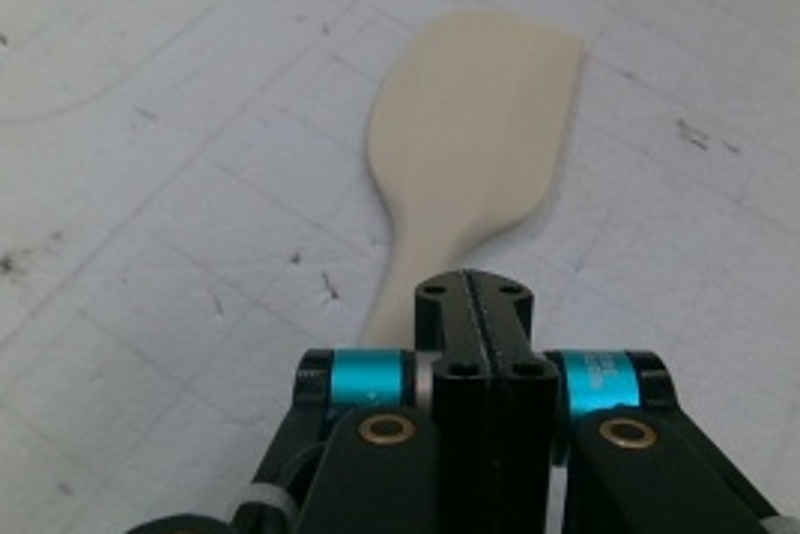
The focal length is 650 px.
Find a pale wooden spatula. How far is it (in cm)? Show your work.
Position in the image: (473, 102)
Edges: (372, 164), (537, 205)
Size in pixels = √((537 - 372)² + (205 - 164)²) = 170 px
True size ≈ 3.6 cm
Depth = focal length × true size / size in pixels = 650 × 3.6 / 170 = 13.8 cm
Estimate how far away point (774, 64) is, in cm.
16.5
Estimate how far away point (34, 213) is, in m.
0.12
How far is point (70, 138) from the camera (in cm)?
13.3
